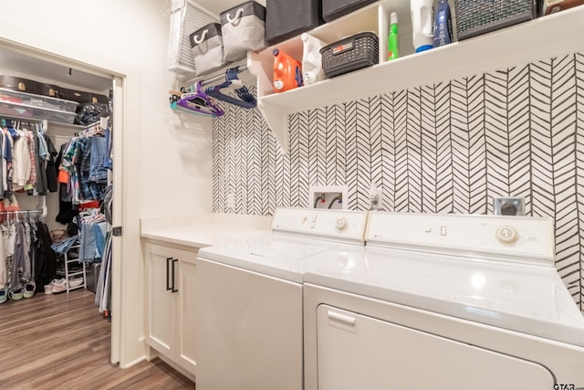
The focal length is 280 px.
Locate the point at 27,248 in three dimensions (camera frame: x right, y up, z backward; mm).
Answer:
(-2917, -595, -3037)

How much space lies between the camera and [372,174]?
59.0 inches

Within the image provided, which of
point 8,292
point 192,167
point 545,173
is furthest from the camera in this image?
point 8,292

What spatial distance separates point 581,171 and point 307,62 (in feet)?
3.98

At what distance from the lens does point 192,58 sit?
1.87 meters

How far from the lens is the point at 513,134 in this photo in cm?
116

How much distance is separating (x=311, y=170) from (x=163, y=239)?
99cm

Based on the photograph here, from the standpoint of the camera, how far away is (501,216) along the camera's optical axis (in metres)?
0.99

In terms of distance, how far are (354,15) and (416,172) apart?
0.78 m

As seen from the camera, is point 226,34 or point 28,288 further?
point 28,288

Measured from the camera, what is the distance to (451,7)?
3.98ft

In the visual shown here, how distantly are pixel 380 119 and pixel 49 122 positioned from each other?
3952mm

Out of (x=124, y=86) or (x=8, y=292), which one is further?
(x=8, y=292)

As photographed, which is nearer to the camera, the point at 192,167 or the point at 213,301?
the point at 213,301

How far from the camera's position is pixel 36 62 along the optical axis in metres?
2.97

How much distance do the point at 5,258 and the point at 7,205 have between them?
1.90ft

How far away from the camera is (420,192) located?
1.36 metres

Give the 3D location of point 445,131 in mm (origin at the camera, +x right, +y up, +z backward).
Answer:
(727, 298, -1301)

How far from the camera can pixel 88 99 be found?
360cm

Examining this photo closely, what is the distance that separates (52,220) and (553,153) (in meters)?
4.85

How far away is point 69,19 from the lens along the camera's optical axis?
154 cm

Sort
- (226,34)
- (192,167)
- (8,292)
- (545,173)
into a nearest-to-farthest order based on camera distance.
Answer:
(545,173), (226,34), (192,167), (8,292)

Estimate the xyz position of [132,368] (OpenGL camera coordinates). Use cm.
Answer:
(-103, -112, -178)
